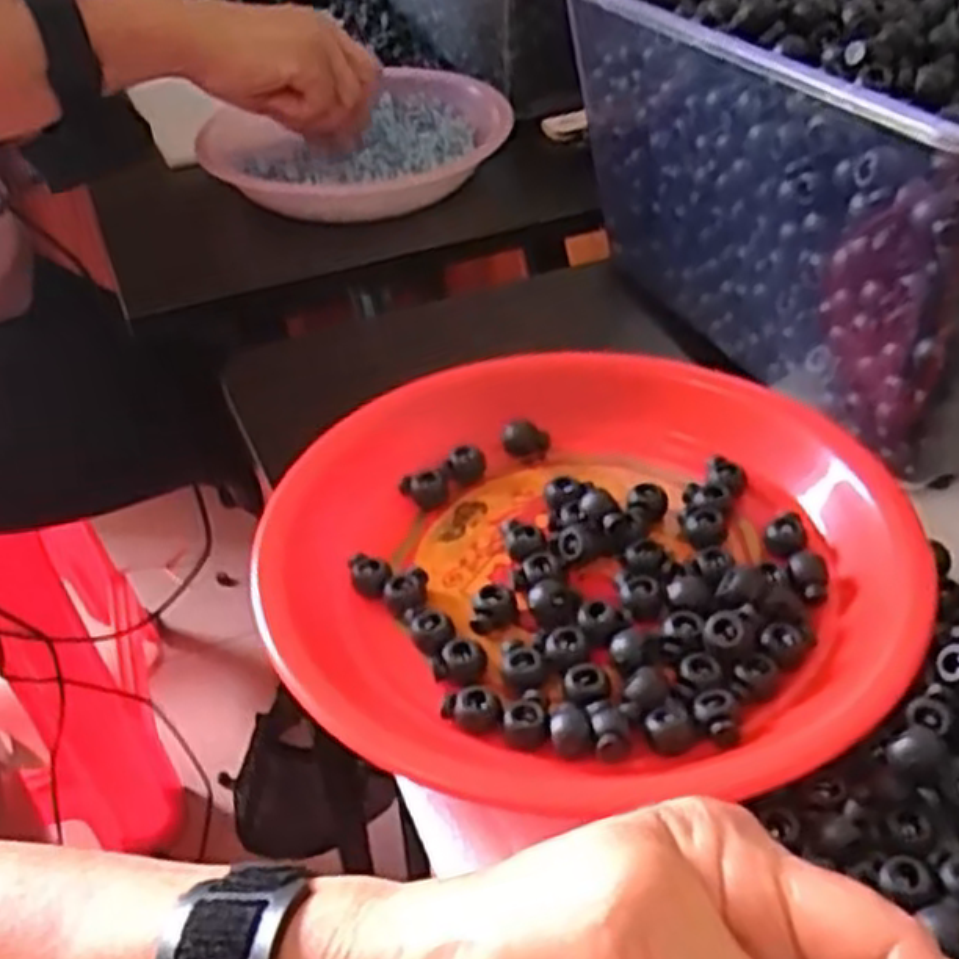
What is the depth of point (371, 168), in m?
0.661
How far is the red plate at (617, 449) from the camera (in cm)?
39.9
